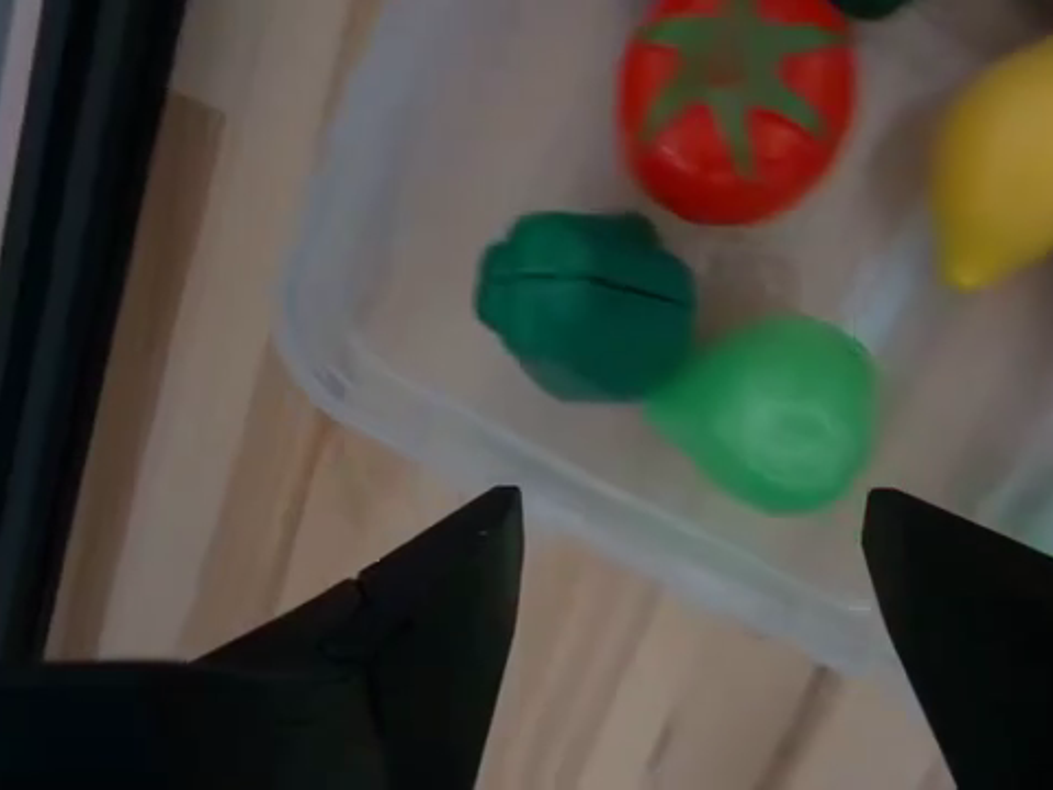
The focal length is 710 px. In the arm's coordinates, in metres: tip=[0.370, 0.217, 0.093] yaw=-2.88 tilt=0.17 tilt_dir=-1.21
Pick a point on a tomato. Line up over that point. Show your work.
Tomato: at (740, 99)
Going straight down, the gripper lands at: (678, 437)
Error right in the image ≈ 0.011 m
Error up in the image ≈ 0.073 m
Image right, in the arm's axes = (cos(yaw), sin(yaw)) = (cos(-2.88), sin(-2.88)) = (-0.966, -0.259)
Image up, in the arm's axes = (-sin(yaw), cos(yaw)) = (0.259, -0.966)
Move = error right × image right + error up × image up = 0.011 × (-0.966, -0.259) + 0.073 × (0.259, -0.966) = (0.008, -0.073) m
Target = tip + move = (0.370, 0.217) + (0.008, -0.073) = (0.378, 0.144) m
Distance to move = √(0.008² + (-0.073)²) = 0.073 m
Lined up already (within 0.02 m)? 0.073 ≥ 0.02, so no
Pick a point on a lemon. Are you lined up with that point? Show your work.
Lemon: at (1036, 150)
Going straight down, the gripper lands at: (678, 437)
Error right in the image ≈ 0.077 m
Error up in the image ≈ 0.064 m
Image right, in the arm's axes = (cos(yaw), sin(yaw)) = (cos(-2.88), sin(-2.88)) = (-0.966, -0.259)
Image up, in the arm's axes = (-sin(yaw), cos(yaw)) = (0.259, -0.966)
Move = error right × image right + error up × image up = 0.077 × (-0.966, -0.259) + 0.064 × (0.259, -0.966) = (-0.058, -0.082) m
Target = tip + move = (0.370, 0.217) + (-0.058, -0.082) = (0.312, 0.135) m
Distance to move = √((-0.058)² + (-0.082)²) = 0.100 m
Lined up (within 0.02 m)? 0.100 ≥ 0.02, so no
